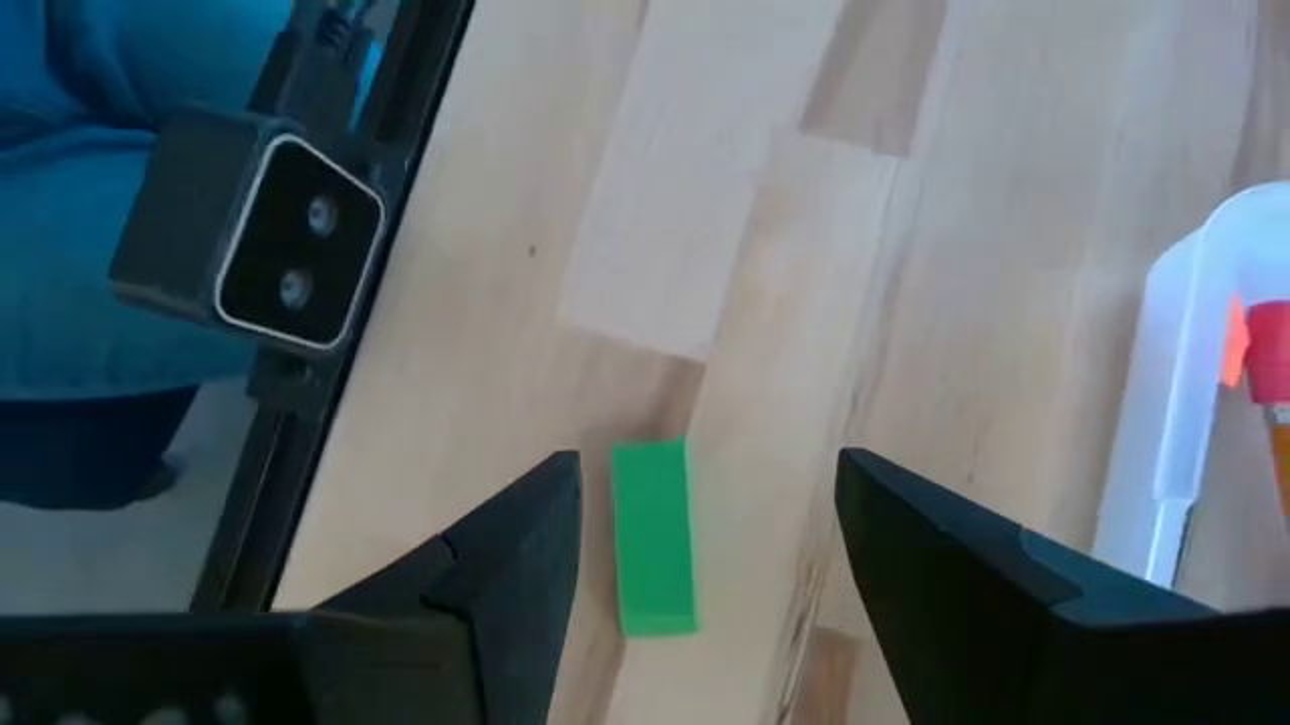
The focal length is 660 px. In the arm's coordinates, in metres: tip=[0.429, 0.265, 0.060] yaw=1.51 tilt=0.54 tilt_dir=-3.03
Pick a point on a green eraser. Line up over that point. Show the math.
Green eraser: pixel (652, 470)
Where the gripper would land: (720, 478)
Offset right in the picture ≈ -0.017 m
Offset up in the picture ≈ 0.002 m
Picture right, in the arm's axes = (cos(yaw), sin(yaw)) = (cos(1.51), sin(1.51)) = (0.061, 0.998)
Picture up, in the arm's axes = (-sin(yaw), cos(yaw)) = (-0.998, 0.061)
Move = offset right × picture right + offset up × picture up = -0.017 × (0.061, 0.998) + 0.002 × (-0.998, 0.061) = (-0.003, -0.017) m
Goal = tip + move = (0.429, 0.265) + (-0.003, -0.017) = (0.426, 0.248) m
Distance to move = √((-0.003)² + (-0.017)²) = 0.017 m
Lined up to begin with (within 0.02 m)? 0.017 < 0.02, so yes
